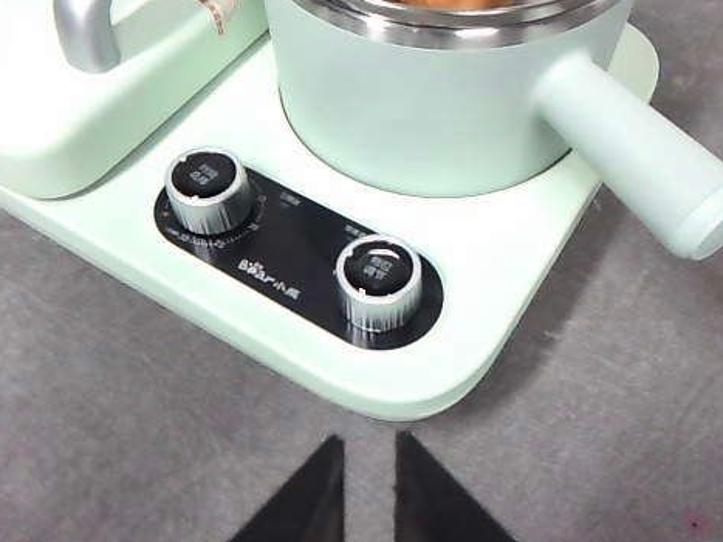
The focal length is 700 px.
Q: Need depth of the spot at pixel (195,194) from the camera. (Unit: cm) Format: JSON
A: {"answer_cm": 28.5}
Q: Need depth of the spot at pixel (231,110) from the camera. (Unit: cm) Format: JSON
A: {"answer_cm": 34.0}
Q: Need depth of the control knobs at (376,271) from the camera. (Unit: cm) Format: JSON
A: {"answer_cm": 26.4}
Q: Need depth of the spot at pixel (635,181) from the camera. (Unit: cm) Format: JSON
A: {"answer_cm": 23.8}
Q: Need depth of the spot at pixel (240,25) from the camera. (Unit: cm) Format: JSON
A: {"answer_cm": 34.8}
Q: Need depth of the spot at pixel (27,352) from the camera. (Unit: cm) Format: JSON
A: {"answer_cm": 33.1}
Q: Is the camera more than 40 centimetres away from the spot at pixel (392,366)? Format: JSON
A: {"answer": false}
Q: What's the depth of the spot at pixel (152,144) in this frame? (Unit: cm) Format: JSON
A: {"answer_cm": 32.6}
